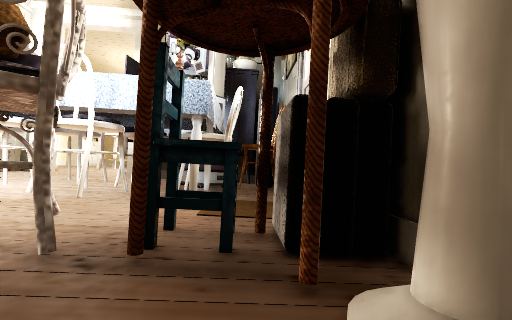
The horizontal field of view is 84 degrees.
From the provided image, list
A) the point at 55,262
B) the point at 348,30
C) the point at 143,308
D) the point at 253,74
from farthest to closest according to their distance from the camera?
the point at 253,74
the point at 348,30
the point at 55,262
the point at 143,308

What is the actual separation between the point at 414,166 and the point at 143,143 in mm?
695

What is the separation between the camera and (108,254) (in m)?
0.71

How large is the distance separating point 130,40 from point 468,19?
5480mm

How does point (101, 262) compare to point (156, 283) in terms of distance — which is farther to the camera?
point (101, 262)

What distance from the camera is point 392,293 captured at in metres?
0.41

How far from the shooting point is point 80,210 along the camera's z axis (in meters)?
1.27

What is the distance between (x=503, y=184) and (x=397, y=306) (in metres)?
0.19

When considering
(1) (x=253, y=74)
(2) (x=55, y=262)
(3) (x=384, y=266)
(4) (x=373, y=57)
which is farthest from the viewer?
(1) (x=253, y=74)

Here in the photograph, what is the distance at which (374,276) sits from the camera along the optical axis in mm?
661

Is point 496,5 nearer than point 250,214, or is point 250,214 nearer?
point 496,5

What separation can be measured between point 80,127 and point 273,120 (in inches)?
78.46

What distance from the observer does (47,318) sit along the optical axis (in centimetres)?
41.8

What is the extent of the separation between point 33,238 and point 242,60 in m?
3.05

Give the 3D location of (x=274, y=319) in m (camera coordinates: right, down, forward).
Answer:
(0.029, 0.250, 0.450)

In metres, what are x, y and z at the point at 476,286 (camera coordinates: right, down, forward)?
(0.242, 0.139, 0.314)

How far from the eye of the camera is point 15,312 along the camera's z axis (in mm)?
429

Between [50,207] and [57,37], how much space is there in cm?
39.1

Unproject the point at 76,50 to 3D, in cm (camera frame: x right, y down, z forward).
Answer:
(-58.2, -35.5, 93.1)

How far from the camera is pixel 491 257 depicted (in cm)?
31.3

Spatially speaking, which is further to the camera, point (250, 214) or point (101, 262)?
point (250, 214)

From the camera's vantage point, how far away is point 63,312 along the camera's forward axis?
0.44 meters

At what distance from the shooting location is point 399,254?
79.2 centimetres
